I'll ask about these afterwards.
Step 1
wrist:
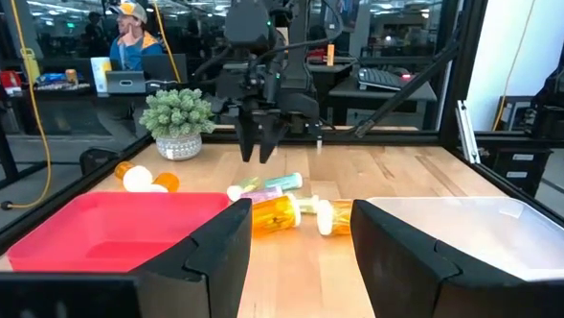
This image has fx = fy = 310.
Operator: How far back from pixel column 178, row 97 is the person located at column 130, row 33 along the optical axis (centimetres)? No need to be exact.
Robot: 152 cm
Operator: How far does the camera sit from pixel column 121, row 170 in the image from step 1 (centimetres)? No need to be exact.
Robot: 56 cm
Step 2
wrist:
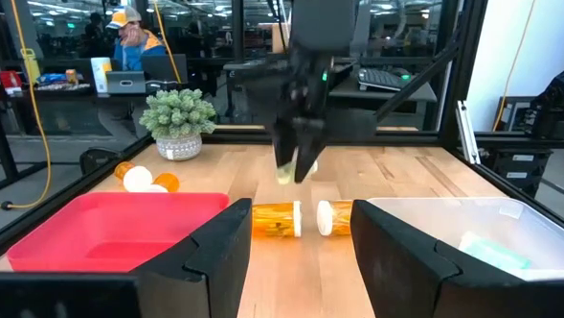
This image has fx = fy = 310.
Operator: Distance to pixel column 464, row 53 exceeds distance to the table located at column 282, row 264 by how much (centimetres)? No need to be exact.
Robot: 32 cm
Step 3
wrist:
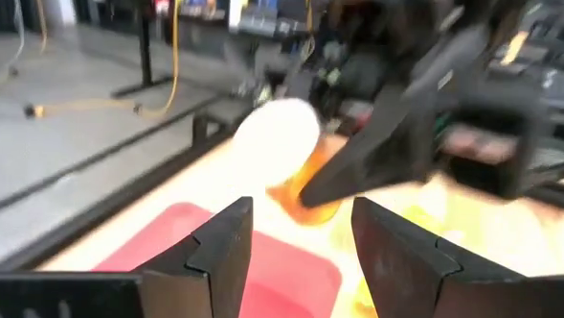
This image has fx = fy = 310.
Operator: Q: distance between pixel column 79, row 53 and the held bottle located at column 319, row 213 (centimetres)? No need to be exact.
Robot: 409 cm
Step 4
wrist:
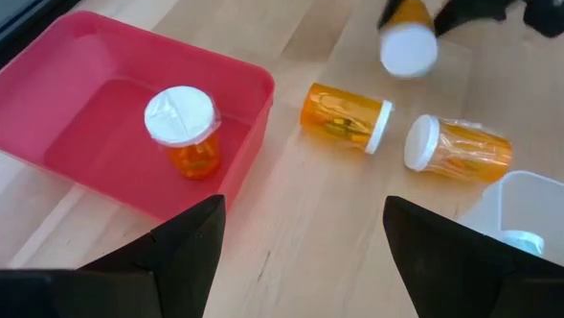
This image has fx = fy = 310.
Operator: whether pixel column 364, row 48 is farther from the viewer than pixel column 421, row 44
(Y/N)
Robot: Y
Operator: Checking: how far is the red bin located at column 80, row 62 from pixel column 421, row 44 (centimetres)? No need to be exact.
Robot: 31 cm
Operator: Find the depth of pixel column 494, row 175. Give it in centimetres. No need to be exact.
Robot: 24 cm
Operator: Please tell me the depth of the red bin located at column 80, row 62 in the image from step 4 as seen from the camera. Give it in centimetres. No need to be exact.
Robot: 26 cm
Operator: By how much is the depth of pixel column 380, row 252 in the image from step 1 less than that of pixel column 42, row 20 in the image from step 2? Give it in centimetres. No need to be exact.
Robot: 308 cm
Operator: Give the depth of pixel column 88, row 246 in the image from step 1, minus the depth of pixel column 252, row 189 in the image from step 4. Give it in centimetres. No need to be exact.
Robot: 11 cm
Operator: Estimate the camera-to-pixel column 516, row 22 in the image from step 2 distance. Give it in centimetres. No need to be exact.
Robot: 290 cm
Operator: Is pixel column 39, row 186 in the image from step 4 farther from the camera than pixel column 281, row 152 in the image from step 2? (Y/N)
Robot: N
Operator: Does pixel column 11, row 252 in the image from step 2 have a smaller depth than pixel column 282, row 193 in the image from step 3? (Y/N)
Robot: N
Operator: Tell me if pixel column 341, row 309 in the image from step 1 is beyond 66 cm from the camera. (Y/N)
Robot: N
